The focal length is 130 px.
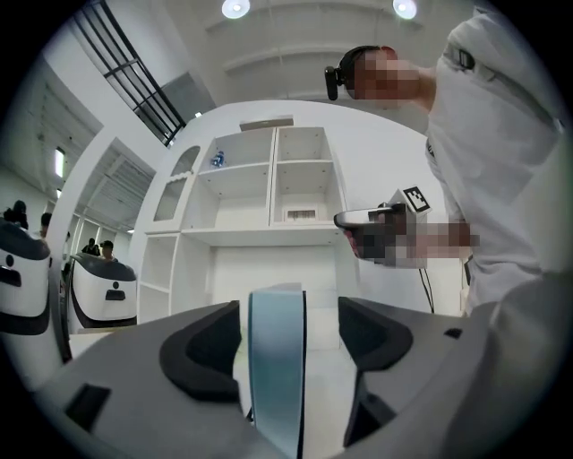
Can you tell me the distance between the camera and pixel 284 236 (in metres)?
0.53

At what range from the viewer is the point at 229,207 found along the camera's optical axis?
798 mm

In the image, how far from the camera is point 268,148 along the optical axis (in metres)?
0.80

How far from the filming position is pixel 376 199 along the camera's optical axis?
72.7cm

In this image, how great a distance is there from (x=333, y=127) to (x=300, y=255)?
113.7cm

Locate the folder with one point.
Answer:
[276, 359]

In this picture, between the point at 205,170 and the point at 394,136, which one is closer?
the point at 205,170

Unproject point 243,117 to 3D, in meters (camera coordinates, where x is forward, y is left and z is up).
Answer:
(1.278, 0.531, 1.329)

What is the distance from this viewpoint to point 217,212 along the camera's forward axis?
78.8 centimetres

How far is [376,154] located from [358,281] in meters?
0.98

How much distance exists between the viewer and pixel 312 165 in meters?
0.57

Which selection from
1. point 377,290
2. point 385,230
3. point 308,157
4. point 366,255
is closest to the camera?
point 385,230

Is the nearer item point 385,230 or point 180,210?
point 385,230

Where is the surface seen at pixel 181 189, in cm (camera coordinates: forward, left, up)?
(57.1, 54.6, 21.0)

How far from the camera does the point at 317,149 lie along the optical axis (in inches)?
31.05

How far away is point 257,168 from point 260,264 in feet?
1.62

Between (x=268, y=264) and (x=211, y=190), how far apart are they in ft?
1.78

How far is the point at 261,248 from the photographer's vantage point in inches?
29.29
